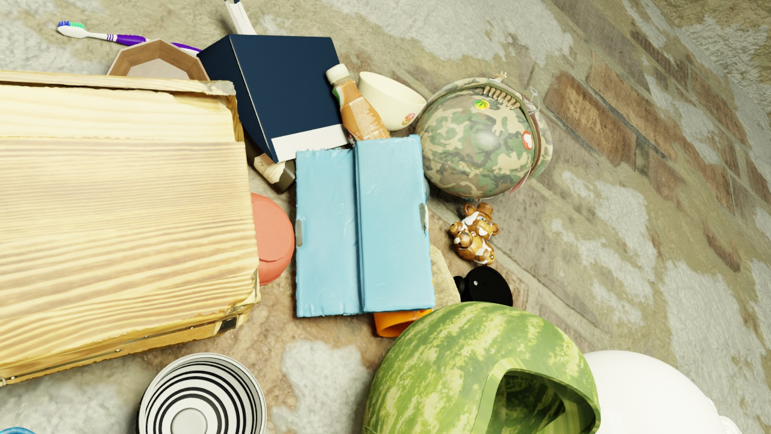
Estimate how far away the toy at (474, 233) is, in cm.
91.4
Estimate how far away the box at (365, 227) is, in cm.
70.6
